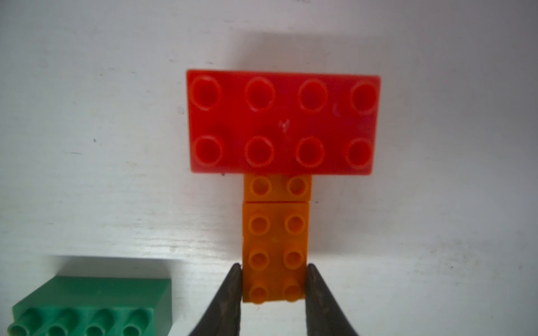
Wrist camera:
Which of the two, the orange brick located at (275, 233) or the dark green brick located at (93, 300), is farther from the gripper's fingertips right now?
The dark green brick
In the photo, is the red brick located at (283, 121) right or left of the dark green brick located at (93, 300)?
Right
Should the gripper go up or down in the frame to retreat from the red brick located at (283, 121)?
Down
The red brick located at (283, 121) is fixed in place. Closer to the camera or farther from it: which way does the dark green brick located at (93, 300) have to go to reach it?
Closer
